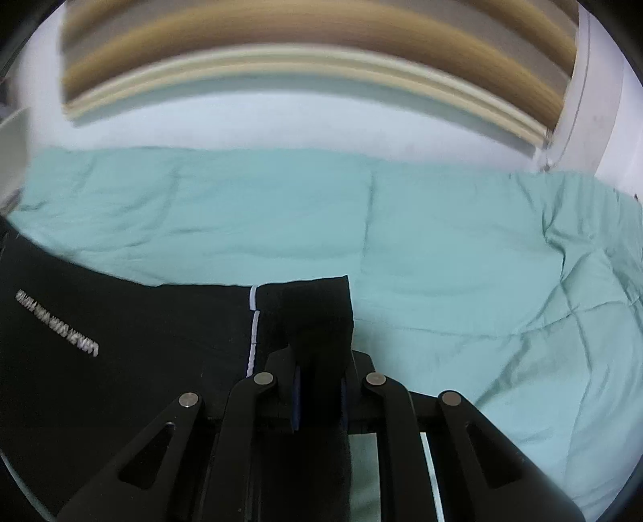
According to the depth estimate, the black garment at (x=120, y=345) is 181 mm from the camera.
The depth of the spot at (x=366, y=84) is 430 mm.
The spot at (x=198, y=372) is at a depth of 173 mm.
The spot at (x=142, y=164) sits 368 mm from the camera.
